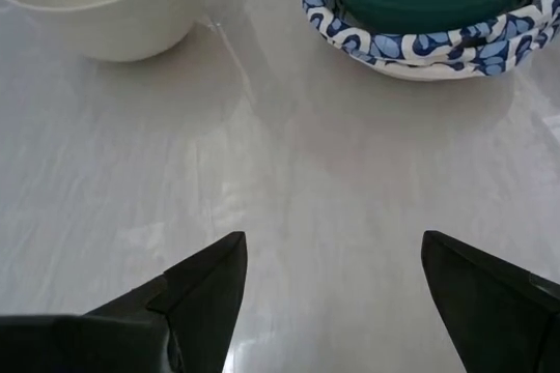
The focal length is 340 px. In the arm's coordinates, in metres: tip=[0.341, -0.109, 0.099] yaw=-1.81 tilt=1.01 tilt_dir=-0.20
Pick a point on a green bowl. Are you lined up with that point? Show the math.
Green bowl: pixel (436, 16)
Where the gripper would land if lowered vertically: (331, 328)
Offset right in the picture ≈ 0.072 m
Offset up in the picture ≈ 0.160 m
Picture right, in the arm's axes = (cos(yaw), sin(yaw)) = (cos(-1.81), sin(-1.81)) = (-0.237, -0.972)
Picture up, in the arm's axes = (-sin(yaw), cos(yaw)) = (0.972, -0.237)
Move = offset right × picture right + offset up × picture up = 0.072 × (-0.237, -0.972) + 0.160 × (0.972, -0.237) = (0.138, -0.108) m
New position = tip + move = (0.341, -0.109) + (0.138, -0.108) = (0.479, -0.217) m
Distance to move = √(0.138² + (-0.108)²) = 0.175 m
Lined up (within 0.02 m)? 0.175 ≥ 0.02, so no
